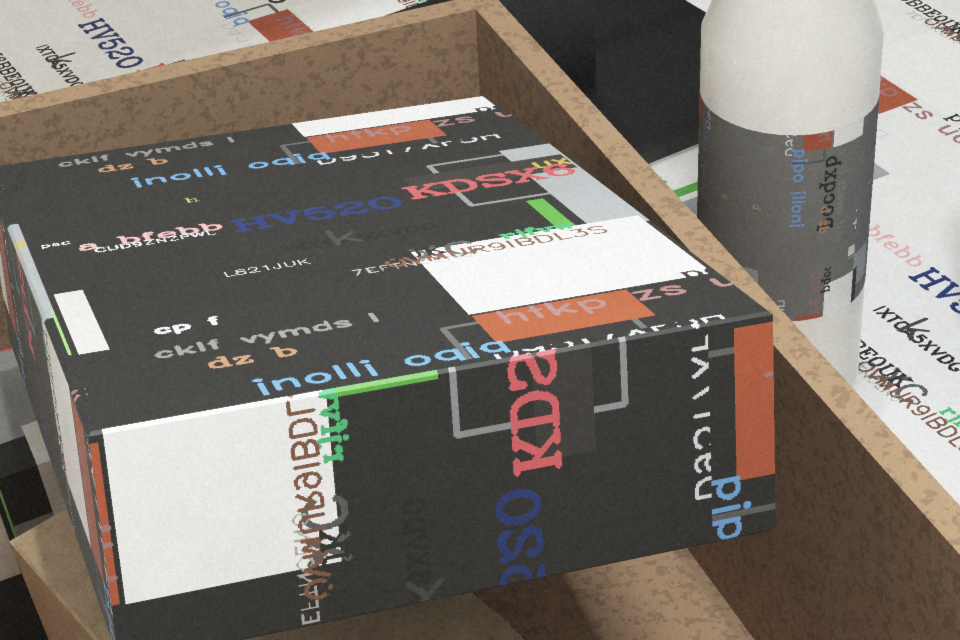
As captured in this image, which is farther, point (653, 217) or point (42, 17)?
point (42, 17)

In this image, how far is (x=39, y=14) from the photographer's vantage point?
1.057 meters

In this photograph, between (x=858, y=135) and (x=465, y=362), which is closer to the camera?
(x=465, y=362)

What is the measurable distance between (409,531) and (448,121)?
0.679 ft

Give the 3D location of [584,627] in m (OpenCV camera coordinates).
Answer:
(0.033, 0.097, 0.692)

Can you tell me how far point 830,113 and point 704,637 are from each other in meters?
0.174

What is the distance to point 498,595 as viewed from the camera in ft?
2.314

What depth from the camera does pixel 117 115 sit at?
751mm

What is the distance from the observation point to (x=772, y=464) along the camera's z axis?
0.522 m

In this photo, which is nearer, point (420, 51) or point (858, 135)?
point (858, 135)

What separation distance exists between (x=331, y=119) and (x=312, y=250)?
12.4cm

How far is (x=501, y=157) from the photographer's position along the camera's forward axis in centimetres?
63.5

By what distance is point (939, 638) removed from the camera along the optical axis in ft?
1.846

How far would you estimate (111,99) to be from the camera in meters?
0.747

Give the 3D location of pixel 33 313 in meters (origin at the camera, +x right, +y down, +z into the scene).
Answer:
(-0.115, -0.002, 0.561)

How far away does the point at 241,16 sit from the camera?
1046mm

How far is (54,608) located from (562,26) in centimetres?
41.1
